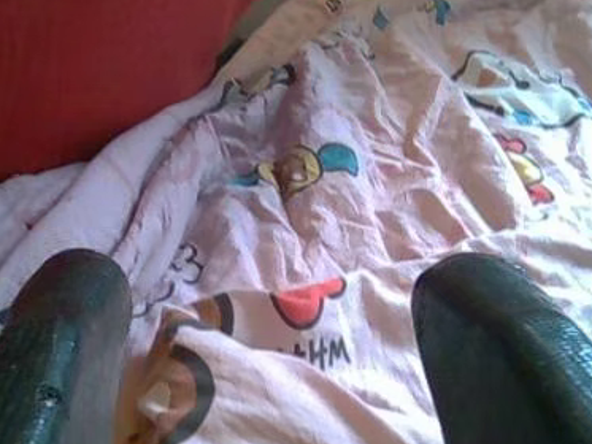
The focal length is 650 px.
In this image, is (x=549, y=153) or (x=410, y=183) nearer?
(x=410, y=183)

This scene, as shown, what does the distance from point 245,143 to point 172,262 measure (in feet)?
0.674

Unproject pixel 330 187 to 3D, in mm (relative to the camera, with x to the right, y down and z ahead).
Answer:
(31, -33, 632)

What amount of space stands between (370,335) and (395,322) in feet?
0.072

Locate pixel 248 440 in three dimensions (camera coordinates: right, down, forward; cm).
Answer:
(-2.6, 11.4, 32.7)

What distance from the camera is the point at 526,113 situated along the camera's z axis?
2.766 feet

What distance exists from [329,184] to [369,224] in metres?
0.059

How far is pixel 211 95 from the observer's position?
2.544ft

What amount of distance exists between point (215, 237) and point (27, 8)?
0.250 metres

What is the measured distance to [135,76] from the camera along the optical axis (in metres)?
0.567

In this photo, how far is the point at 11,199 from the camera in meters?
0.481

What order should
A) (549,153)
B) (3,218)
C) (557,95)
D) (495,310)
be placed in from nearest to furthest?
(495,310)
(3,218)
(549,153)
(557,95)

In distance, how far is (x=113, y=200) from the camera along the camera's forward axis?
0.523 metres

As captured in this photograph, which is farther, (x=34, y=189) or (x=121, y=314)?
(x=34, y=189)

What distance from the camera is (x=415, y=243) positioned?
604 mm

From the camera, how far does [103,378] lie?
0.272 feet

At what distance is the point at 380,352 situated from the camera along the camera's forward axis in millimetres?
461

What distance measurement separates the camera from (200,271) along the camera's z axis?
1.737 ft

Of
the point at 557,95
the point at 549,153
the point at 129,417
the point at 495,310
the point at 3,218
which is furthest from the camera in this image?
the point at 557,95

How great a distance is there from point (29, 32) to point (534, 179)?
54.4 cm

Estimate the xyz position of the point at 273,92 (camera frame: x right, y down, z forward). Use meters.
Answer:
(-0.029, -0.150, 0.750)

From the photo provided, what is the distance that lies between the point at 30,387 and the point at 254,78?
2.634 ft

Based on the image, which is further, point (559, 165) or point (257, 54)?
point (257, 54)
